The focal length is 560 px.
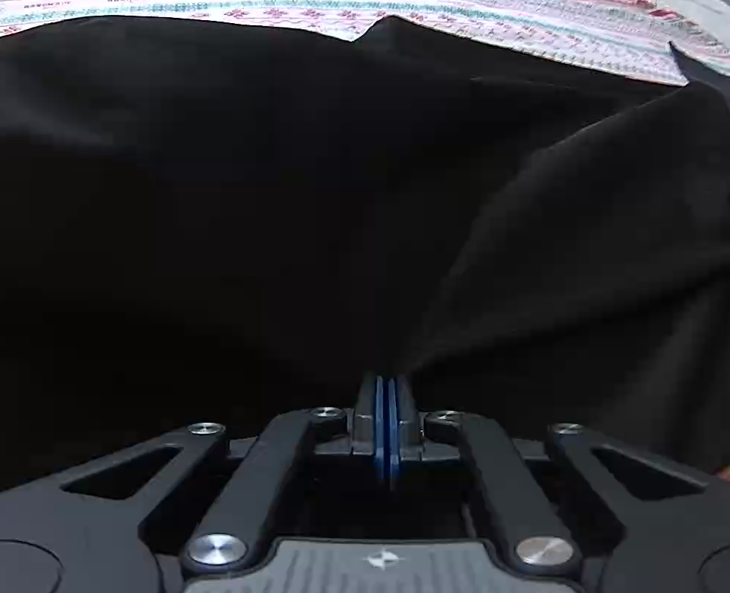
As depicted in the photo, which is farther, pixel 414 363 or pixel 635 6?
pixel 635 6

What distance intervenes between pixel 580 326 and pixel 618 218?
0.067m

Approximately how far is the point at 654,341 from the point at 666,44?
1.770 ft

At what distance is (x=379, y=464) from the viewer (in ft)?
0.339

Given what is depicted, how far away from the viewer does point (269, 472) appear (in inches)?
3.25

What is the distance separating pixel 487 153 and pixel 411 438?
0.163 m

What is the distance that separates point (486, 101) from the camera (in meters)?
0.241

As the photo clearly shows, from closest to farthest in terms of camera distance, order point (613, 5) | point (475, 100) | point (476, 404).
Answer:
point (476, 404) → point (475, 100) → point (613, 5)

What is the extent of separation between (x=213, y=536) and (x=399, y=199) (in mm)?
158

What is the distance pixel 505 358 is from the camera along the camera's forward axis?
183mm

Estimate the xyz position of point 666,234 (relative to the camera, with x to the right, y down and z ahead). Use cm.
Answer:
(14.0, -2.7, 23.0)

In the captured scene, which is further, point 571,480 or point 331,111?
point 331,111

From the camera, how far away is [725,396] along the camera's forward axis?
0.597ft

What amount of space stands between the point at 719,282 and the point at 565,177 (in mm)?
92

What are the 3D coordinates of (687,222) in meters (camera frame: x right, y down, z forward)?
(0.158, -0.035, 0.239)

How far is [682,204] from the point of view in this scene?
24.6cm

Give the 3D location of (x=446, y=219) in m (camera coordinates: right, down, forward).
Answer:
(0.031, -0.029, 0.209)

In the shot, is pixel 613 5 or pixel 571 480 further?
pixel 613 5

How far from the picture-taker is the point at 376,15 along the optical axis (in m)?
0.378

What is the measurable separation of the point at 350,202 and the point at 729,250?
19.0cm

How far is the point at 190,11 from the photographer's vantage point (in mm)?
334

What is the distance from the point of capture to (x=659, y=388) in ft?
0.589

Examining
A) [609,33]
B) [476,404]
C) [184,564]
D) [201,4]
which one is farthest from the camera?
[609,33]
